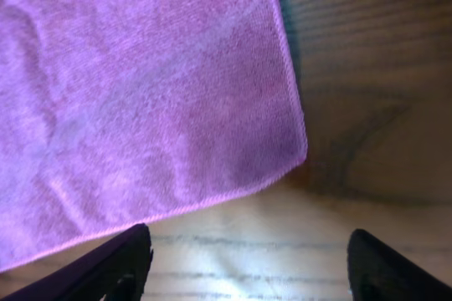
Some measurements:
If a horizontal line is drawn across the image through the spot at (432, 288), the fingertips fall above it.
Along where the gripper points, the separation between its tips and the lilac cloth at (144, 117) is 2.8 in.
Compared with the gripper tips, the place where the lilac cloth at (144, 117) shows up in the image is higher.
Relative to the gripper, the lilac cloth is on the left.
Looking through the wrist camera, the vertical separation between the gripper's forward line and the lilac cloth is 1.0 in up.
